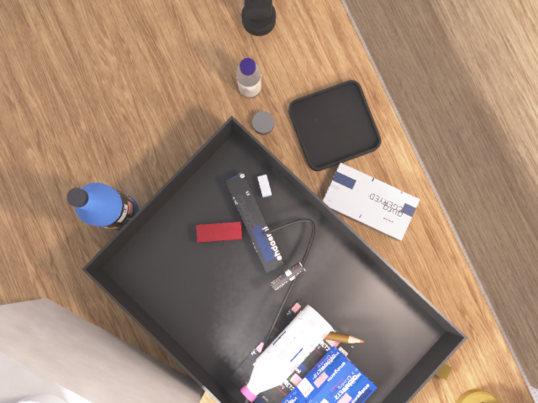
- So how far away from us is the box @ (254, 222) in this picture?
a. 14.4 feet b. 9.5 feet c. 6.3 feet d. 4.1 feet
- d
- Please tell me the depth of the battery @ (287, 276) as seen from the camera.
a. 3.9 feet b. 2.5 feet c. 1.6 feet
- a
- From where this photo was taken, how far away is the bottle @ (102, 206)?
a. 5.7 feet b. 3.5 feet
- b
